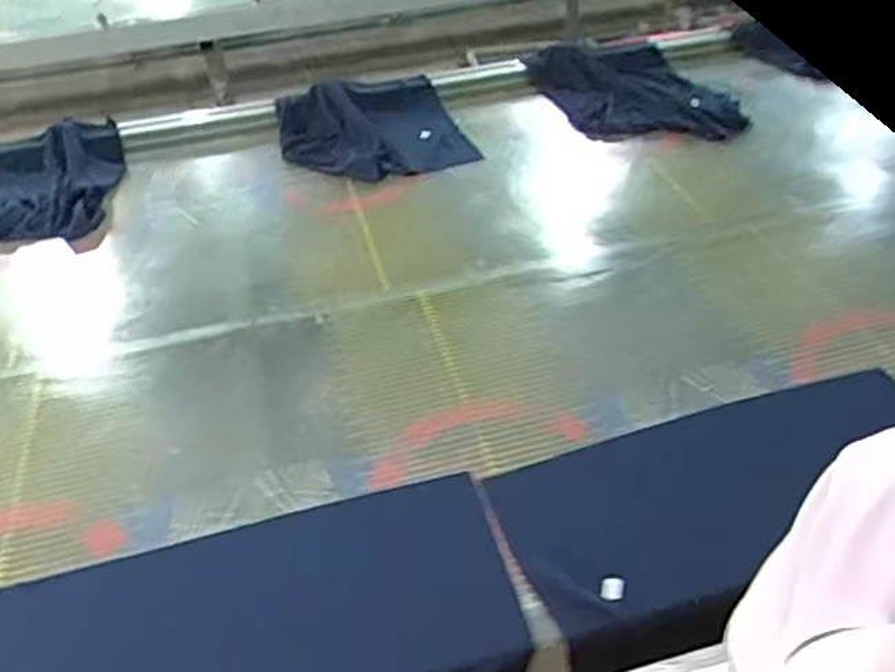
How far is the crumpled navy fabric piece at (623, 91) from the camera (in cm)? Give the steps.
Endpoints: (525, 60), (749, 126)
Real size ≈ 44.4 cm
Size in the image = √((749 - 525)² + (126 - 60)²) = 234 px
Focal length ≈ 800 px
Depth = focal length × real size / size in the image = 800 × 44.4 / 234 = 151.8 cm
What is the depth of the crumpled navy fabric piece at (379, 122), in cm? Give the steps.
Endpoints: (282, 158), (476, 147)
Real size ≈ 34.7 cm
Size in the image = √((476 - 282)² + (158 - 147)²) = 194 px
Depth = focal length × real size / size in the image = 800 × 34.7 / 194 = 143.1 cm
